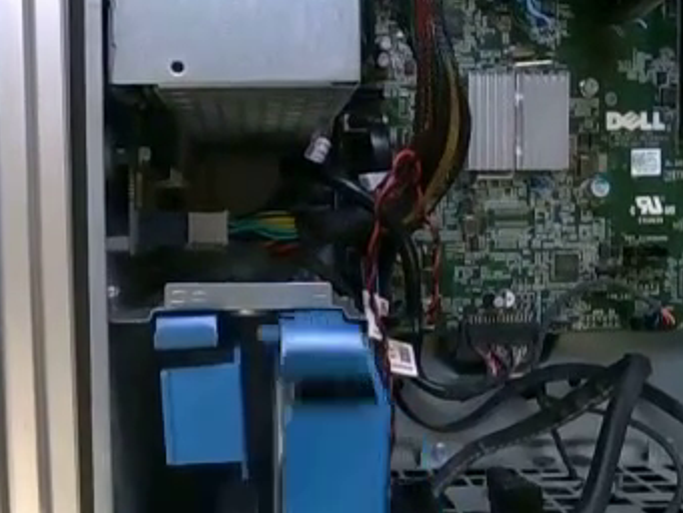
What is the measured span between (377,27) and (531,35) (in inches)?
2.73

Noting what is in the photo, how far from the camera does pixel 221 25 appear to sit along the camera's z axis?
7.70 inches

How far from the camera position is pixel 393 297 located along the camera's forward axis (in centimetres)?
33.9

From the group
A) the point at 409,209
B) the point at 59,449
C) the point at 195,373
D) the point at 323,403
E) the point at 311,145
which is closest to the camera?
the point at 323,403

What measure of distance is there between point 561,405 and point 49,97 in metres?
0.263

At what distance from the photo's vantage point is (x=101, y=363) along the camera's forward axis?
0.191 m

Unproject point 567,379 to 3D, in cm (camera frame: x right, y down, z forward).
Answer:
(10.0, 5.5, 36.5)

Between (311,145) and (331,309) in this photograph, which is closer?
(331,309)

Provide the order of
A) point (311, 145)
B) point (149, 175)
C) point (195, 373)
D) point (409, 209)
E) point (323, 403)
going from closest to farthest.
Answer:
point (323, 403), point (195, 373), point (149, 175), point (409, 209), point (311, 145)

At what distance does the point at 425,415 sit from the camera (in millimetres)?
364

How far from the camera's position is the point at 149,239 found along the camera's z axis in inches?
8.62

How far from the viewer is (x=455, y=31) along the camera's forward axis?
0.347m

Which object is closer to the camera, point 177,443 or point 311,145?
point 177,443

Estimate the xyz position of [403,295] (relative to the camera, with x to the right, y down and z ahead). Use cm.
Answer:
(2.6, 1.7, 34.3)

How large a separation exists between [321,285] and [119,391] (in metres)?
0.062

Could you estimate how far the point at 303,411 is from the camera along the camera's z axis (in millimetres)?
184

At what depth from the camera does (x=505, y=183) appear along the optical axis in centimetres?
35.4

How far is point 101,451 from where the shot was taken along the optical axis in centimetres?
19.2

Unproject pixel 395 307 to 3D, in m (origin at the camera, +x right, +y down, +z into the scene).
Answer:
(0.022, 0.022, 0.342)

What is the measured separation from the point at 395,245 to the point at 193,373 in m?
0.109

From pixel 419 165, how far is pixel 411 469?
0.144 metres

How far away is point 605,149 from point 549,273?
0.059 meters
